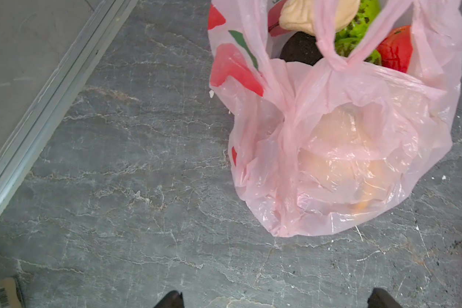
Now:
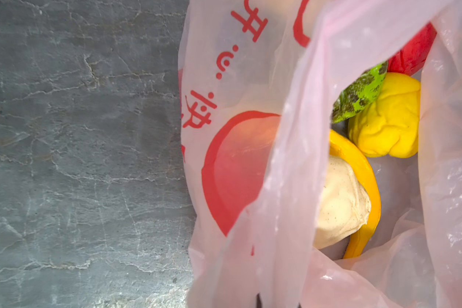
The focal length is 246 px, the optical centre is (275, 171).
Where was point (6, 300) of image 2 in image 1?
[159, 278]
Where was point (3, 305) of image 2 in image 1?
[157, 280]
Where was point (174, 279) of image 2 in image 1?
[243, 294]
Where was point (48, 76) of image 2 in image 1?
[204, 161]
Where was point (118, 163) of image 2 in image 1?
[227, 213]
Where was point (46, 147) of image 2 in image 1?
[195, 198]
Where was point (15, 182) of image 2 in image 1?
[178, 214]
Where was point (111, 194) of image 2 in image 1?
[220, 230]
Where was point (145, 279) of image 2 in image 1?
[227, 288]
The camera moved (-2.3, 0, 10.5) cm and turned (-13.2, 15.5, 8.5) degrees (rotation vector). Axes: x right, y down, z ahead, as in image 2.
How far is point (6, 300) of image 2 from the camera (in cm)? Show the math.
Same point in image 1: (159, 278)
Lens distortion: small, but non-square pixels can throw off triangulation
Depth by eye ≈ 15.5 cm
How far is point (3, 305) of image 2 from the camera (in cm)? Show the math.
Same point in image 1: (157, 280)
Lens distortion: small, but non-square pixels can throw off triangulation
Depth by eye ≈ 15.4 cm
